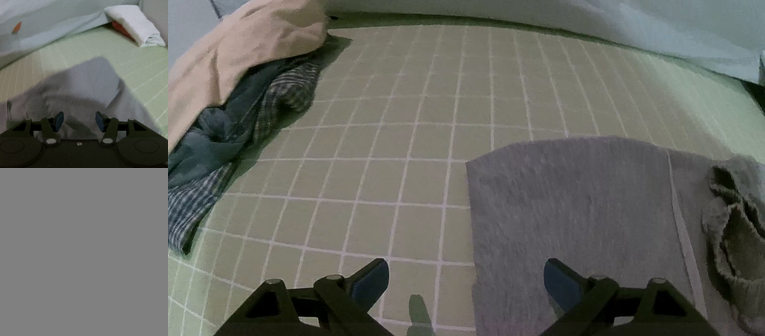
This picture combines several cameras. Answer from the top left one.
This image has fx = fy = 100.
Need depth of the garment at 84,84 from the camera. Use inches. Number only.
8.9
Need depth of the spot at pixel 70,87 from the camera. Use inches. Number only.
8.8
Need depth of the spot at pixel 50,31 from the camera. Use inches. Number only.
15.3
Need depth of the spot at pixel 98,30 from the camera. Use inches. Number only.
20.0
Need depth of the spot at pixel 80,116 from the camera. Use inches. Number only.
7.1
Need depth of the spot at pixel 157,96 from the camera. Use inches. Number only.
7.7
